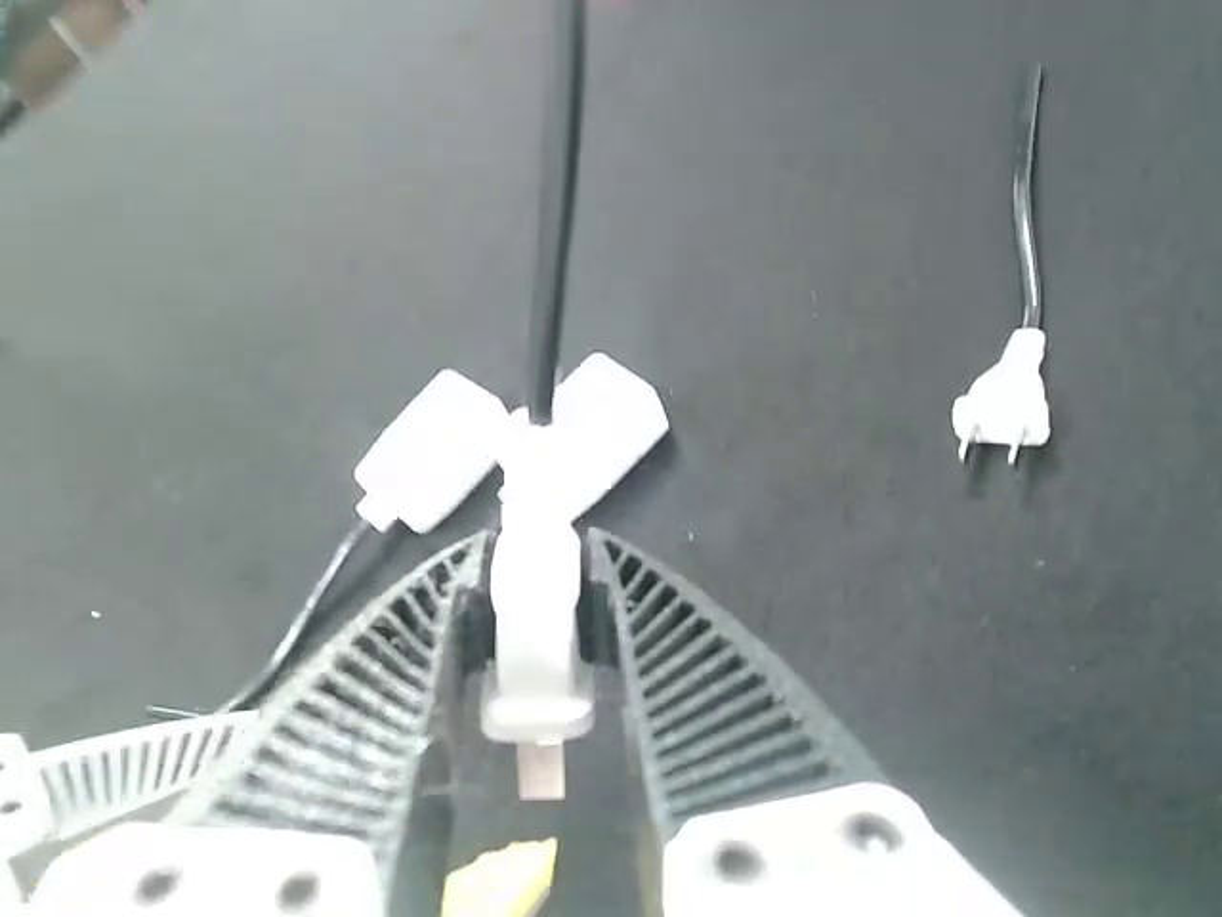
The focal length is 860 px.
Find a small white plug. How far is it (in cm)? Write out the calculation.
Position in the image: (1003, 409)
Edge pixels: (958, 398), (1046, 394)
Span in the image = √((1046 − 958)² + (398 − 394)²) = 88 px
True span ≈ 2.4 cm
Depth = focal length × true span / span in the image = 860 × 2.4 / 88 = 23.5 cm
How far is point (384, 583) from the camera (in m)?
0.282
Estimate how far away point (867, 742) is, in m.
0.213
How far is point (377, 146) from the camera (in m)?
0.421
